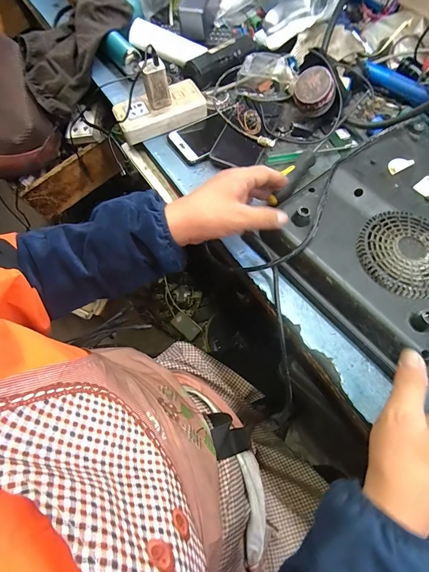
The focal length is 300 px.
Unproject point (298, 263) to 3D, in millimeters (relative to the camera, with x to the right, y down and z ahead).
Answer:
(106, -28, 385)

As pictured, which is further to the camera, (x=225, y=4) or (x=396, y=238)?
(x=225, y=4)

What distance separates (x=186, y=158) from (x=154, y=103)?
0.334 feet

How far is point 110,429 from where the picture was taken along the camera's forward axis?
0.20 meters

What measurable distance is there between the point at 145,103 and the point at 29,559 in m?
0.57

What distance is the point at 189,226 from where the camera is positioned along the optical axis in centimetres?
33.6

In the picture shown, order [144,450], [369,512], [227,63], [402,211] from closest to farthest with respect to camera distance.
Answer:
[144,450] < [369,512] < [402,211] < [227,63]

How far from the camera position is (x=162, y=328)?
3.920 feet

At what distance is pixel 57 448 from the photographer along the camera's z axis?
0.566 ft

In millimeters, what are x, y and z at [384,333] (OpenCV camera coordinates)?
(190, 54, 341)

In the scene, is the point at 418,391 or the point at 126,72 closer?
the point at 418,391

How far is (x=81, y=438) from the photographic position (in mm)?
186

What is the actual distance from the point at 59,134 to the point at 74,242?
47.5cm

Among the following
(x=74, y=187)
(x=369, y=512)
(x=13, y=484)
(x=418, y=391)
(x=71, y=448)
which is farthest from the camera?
(x=74, y=187)

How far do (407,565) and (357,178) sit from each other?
0.41m

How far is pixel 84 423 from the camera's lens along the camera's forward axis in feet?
0.63

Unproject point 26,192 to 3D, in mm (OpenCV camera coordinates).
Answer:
(-406, -202, 659)

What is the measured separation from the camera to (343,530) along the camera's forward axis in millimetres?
239

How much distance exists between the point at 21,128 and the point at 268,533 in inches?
32.91

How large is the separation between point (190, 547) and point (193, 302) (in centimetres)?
105.9

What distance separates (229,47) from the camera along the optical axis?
22.25 inches

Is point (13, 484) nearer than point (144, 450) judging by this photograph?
Yes

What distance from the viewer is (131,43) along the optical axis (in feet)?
1.90
